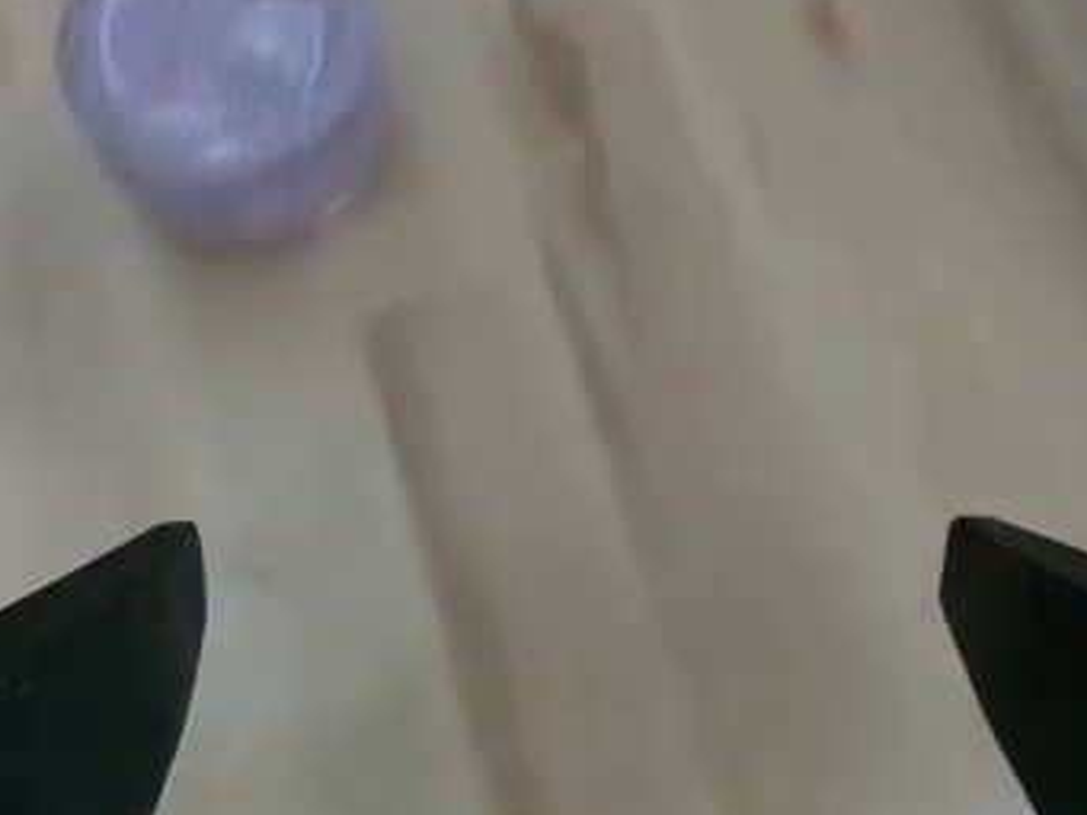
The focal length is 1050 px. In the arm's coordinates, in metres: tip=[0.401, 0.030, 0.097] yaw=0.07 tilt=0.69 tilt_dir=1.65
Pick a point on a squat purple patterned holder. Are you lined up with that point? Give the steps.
Squat purple patterned holder: at (222, 27)
Where the gripper would land if it went straight down: (555, 668)
Error right in the image: about -0.065 m
Error up in the image: about 0.117 m
Image right, in the arm's axes = (cos(yaw), sin(yaw)) = (cos(0.07), sin(0.07)) = (0.998, 0.070)
Image up, in the arm's axes = (-sin(yaw), cos(yaw)) = (-0.070, 0.998)
Move = error right * image right + error up * image up = -0.065 * (0.998, 0.070) + 0.117 * (-0.070, 0.998) = (-0.073, 0.112) m
Goal = tip + move = (0.401, 0.030) + (-0.073, 0.112) = (0.328, 0.142) m
Distance to move = sqrt((-0.073)^2 + 0.112^2) = 0.134 m
Lined up (within 0.02 m)? 0.134 >= 0.02, so no
